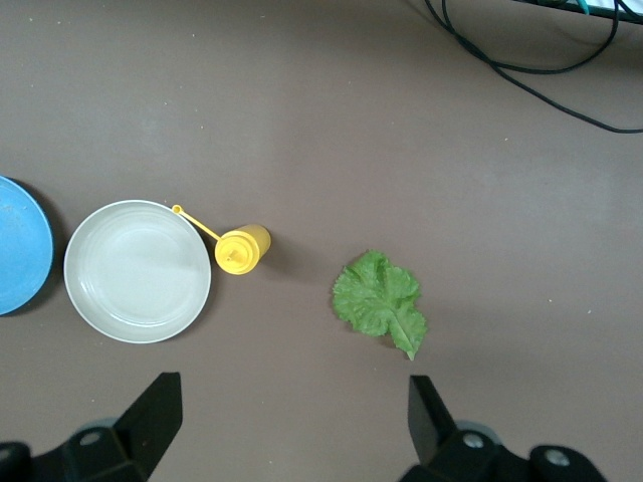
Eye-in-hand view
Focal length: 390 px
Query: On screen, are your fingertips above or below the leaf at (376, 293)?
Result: Below.
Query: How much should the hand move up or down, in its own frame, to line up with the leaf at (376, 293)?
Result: Down by 59 mm.
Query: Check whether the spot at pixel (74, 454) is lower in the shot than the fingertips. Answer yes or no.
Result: Yes.
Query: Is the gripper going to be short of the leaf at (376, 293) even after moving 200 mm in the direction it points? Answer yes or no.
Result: Yes.
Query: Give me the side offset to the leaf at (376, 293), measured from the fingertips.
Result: Right by 90 mm.
